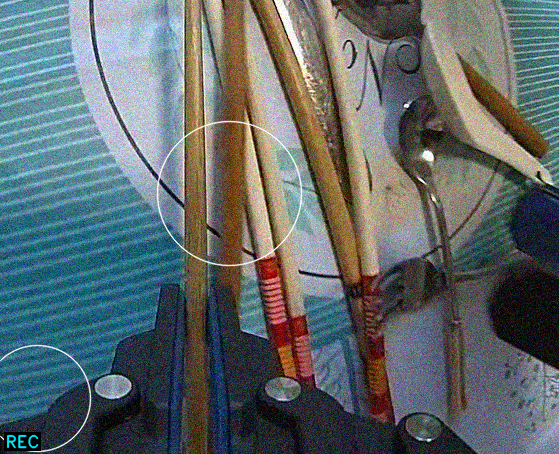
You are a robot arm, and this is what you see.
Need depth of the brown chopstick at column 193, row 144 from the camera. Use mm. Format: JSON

{"answer_mm": 134}

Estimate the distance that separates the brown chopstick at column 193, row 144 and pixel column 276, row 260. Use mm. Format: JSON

{"answer_mm": 48}

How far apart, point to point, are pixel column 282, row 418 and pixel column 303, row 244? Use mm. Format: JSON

{"answer_mm": 84}

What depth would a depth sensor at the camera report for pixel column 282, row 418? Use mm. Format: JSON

{"answer_mm": 83}

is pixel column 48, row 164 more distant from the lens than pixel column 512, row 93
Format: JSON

{"answer": false}

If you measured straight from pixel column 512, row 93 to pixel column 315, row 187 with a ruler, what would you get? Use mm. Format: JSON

{"answer_mm": 136}

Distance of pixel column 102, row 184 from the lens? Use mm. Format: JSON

{"answer_mm": 140}

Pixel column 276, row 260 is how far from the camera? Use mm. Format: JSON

{"answer_mm": 153}

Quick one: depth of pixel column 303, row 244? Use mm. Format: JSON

{"answer_mm": 161}

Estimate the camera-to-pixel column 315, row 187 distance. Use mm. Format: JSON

{"answer_mm": 161}

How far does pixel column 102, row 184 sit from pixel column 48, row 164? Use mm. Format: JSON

{"answer_mm": 19}

